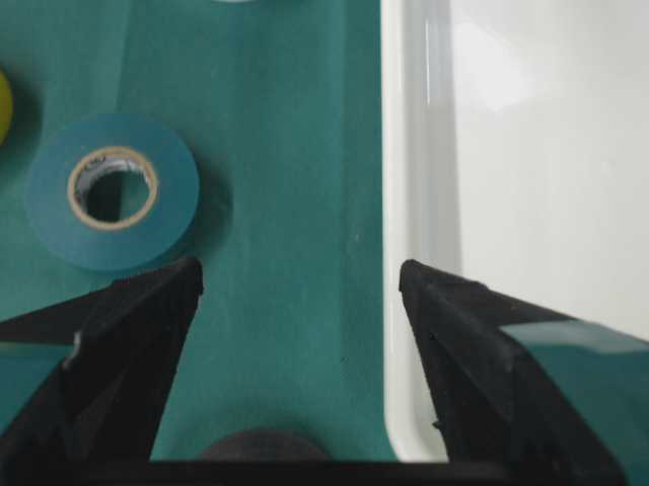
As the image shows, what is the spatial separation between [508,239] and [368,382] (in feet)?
0.298

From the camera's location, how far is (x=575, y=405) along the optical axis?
79 mm

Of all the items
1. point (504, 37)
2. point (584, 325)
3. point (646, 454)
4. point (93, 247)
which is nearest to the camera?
point (646, 454)

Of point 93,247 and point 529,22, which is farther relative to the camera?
point 529,22

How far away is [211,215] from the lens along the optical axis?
29.4 centimetres

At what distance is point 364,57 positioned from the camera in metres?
0.321

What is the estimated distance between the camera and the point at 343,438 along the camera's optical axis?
27.0 centimetres

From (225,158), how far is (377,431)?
0.138 meters

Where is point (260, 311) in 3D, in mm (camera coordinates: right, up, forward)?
(-26, -25, 283)

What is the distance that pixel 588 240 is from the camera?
0.299 m

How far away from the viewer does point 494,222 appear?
0.981 feet

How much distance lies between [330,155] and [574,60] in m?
0.132

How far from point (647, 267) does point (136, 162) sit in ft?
0.756

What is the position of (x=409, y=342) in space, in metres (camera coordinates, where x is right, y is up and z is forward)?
(0.032, -0.033, 0.240)

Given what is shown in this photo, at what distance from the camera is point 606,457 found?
0.078 m

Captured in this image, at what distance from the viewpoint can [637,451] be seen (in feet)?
0.257

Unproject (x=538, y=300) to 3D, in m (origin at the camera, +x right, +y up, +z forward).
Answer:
(0.096, -0.021, 0.290)

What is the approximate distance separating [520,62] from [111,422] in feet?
0.901

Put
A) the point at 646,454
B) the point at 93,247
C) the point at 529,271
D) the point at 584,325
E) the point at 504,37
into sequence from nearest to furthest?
the point at 646,454 → the point at 584,325 → the point at 93,247 → the point at 529,271 → the point at 504,37

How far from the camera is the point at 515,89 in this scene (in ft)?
1.044

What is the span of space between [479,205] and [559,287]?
0.166ft

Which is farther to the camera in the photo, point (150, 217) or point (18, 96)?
point (18, 96)

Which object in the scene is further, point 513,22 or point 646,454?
point 513,22
